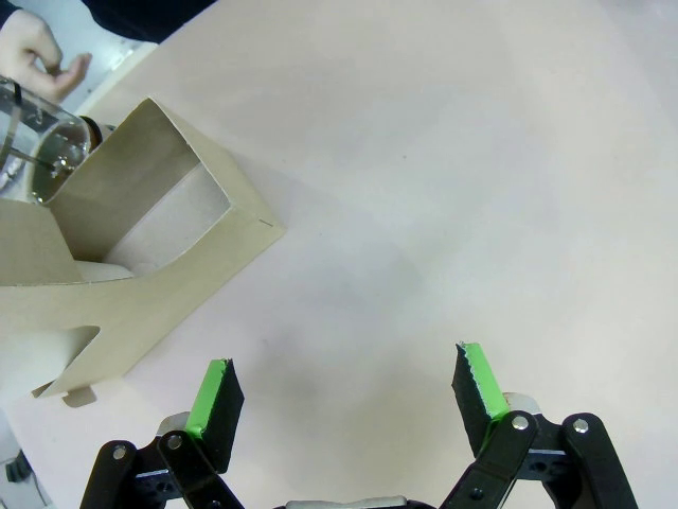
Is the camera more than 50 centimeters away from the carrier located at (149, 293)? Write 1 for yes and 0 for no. 0
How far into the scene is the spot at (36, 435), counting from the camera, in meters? 0.277 meters
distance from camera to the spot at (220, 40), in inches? 10.8 inches
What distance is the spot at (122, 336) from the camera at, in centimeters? 20.3 centimeters
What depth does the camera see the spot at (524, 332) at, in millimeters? 227 millimeters
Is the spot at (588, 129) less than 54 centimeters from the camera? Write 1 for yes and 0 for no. 1
